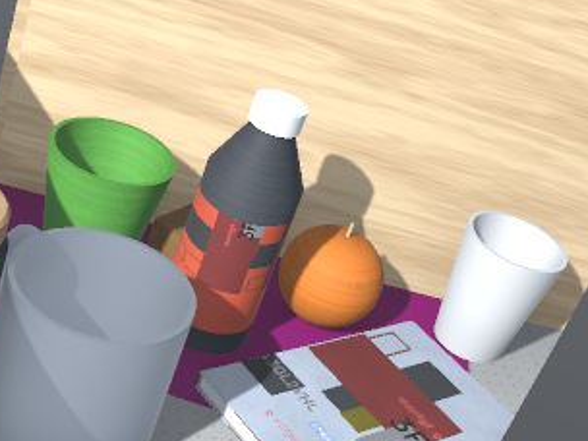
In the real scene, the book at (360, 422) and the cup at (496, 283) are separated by 13.7 cm, point to point.
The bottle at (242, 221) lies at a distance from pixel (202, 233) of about 2.7 cm.
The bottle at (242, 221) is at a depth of 63.9 cm.
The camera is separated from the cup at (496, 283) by 73.2 cm.
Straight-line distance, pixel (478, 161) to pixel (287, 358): 19.1 cm.
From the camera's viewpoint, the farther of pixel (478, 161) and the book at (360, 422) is pixel (478, 161).
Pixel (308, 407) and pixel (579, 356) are 28.1 cm apart.
